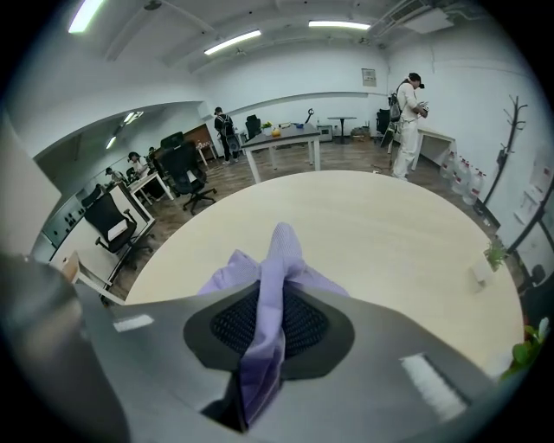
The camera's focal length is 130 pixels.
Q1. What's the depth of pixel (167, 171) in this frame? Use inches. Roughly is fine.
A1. About 54 inches

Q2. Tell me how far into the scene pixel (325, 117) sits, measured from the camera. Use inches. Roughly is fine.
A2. About 127 inches

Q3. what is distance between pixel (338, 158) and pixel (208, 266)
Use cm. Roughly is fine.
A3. About 287 centimeters

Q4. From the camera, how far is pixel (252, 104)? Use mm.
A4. About 3214 millimeters

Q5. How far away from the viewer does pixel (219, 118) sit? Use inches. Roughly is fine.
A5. About 111 inches

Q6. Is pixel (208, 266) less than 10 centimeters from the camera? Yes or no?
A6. No

